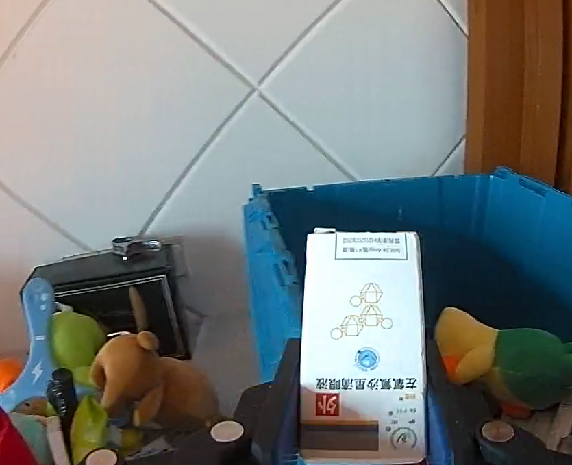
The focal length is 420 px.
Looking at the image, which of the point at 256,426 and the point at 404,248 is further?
the point at 404,248

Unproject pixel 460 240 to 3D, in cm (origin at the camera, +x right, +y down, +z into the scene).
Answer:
(28.2, 1.3, 64.3)

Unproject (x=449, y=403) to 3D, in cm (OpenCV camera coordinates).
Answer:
(3.5, 3.8, 8.3)

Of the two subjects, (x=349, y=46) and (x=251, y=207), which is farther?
(x=349, y=46)

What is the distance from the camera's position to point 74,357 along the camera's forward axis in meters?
0.551

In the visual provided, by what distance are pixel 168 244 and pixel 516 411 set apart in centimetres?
61.8

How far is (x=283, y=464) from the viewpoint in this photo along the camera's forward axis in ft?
0.253

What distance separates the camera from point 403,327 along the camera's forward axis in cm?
10.2

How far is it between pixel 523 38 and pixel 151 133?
2.542 feet

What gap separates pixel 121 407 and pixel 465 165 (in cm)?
78.8

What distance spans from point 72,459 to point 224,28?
0.697 metres

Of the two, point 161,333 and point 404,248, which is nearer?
point 404,248

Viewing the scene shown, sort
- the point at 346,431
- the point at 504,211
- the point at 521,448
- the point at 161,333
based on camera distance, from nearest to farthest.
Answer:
the point at 521,448
the point at 346,431
the point at 504,211
the point at 161,333

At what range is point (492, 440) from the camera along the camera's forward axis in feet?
0.218

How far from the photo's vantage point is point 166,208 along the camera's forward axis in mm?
772

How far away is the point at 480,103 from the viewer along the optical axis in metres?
0.759

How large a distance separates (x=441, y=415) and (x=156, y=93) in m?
0.735

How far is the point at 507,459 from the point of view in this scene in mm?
60

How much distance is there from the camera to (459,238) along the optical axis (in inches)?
25.26

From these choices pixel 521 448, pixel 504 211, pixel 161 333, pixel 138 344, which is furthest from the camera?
pixel 161 333

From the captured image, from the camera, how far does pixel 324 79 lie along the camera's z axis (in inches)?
30.50

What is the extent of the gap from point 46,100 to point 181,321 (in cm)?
46.4

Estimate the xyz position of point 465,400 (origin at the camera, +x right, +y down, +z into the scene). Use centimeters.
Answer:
(3.9, 3.8, 8.3)
